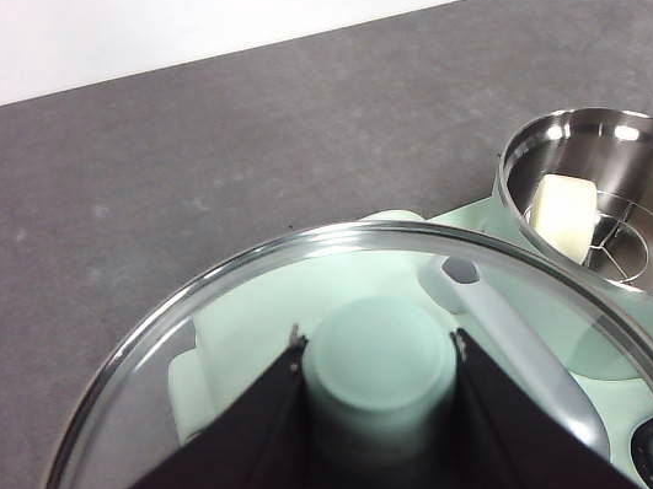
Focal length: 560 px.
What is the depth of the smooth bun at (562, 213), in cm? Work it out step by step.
True span ~ 4.0 cm
Opposite edges: (532, 202), (594, 226)
Span in pixels = sqrt((594 - 532)**2 + (226 - 202)**2) = 66 px
Distance = focal length * true span / span in pixels = 560 * 4.0 / 66 = 33.9 cm
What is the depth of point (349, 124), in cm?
58.5
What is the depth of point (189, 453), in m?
0.077
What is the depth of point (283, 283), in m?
0.178
